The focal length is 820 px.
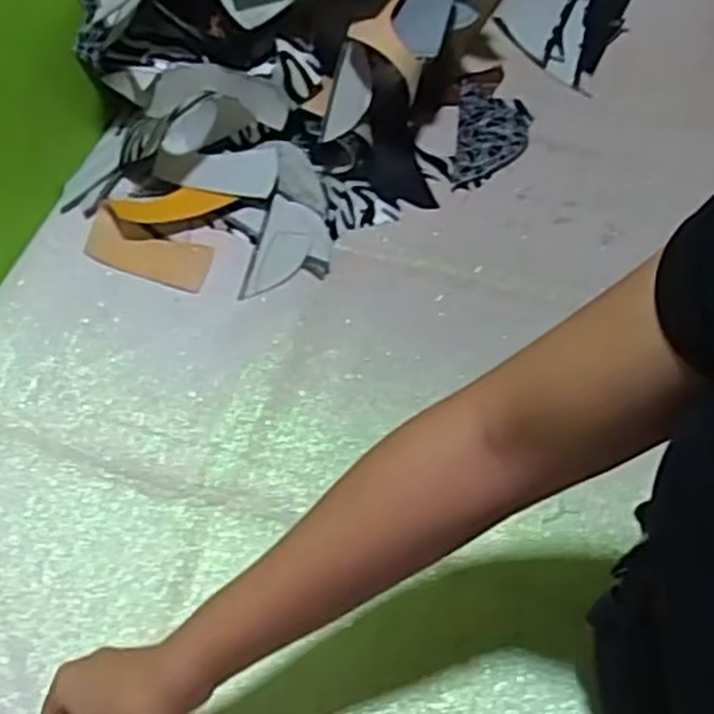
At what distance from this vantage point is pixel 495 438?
390 millimetres

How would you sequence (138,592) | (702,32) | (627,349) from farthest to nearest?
(702,32) → (138,592) → (627,349)

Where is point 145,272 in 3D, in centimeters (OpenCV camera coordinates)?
(-19.5, -7.8, 75.9)

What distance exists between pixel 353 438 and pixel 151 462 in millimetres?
160

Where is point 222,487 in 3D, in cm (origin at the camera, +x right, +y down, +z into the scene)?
(-10.4, 10.1, 64.2)

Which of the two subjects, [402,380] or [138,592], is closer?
[138,592]

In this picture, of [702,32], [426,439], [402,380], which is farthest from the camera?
[702,32]

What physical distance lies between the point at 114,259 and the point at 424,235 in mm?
288

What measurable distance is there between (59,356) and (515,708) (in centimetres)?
45.7

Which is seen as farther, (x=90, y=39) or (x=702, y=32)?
(x=702, y=32)

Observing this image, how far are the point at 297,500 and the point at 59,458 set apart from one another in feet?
0.638

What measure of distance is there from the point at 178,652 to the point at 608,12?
2.670ft

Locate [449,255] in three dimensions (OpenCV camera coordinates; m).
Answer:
(0.084, -0.093, 0.742)

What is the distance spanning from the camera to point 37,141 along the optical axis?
767mm

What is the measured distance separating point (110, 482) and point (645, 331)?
46.2cm

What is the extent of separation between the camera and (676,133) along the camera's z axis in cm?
81.4

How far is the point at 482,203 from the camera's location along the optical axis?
77.0 cm

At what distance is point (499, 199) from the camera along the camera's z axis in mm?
770

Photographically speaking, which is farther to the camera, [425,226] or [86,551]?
[425,226]

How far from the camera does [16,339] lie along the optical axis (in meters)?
0.716

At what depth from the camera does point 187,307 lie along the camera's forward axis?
0.734 metres

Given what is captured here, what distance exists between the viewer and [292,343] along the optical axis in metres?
0.702

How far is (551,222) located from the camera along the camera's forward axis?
0.758 meters
